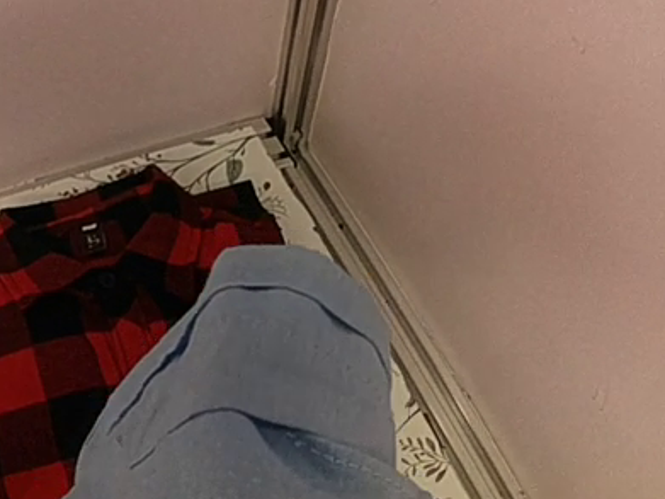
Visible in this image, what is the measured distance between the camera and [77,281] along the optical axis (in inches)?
13.91

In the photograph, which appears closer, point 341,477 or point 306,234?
point 341,477

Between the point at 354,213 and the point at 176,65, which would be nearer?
the point at 176,65

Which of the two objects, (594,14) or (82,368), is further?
(82,368)

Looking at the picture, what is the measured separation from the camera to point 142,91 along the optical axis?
0.46 metres

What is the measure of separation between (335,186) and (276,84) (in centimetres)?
11.2

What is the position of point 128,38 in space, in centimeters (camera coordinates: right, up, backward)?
(-15.5, 16.5, -41.0)

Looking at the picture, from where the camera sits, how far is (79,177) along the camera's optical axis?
0.46 m

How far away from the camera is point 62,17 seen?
14.25 inches

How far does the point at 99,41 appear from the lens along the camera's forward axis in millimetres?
396

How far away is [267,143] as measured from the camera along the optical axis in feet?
1.77

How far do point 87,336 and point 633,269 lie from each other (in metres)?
0.32

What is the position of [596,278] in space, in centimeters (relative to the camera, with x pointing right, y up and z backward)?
(14.6, -1.4, -29.9)

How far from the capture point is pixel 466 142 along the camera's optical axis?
0.36 metres

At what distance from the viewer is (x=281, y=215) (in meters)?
0.47

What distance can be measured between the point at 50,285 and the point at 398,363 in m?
0.25

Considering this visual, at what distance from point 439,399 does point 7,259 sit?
1.062 feet

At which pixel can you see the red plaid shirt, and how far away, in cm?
(58,346), 32.4 cm
